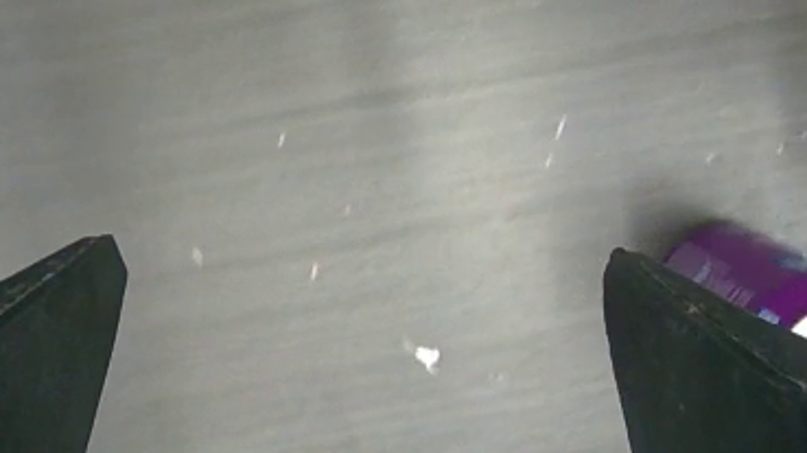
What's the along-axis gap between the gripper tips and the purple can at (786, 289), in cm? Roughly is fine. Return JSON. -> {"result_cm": 8}
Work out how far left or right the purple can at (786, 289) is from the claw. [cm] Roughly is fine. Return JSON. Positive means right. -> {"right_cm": 15}
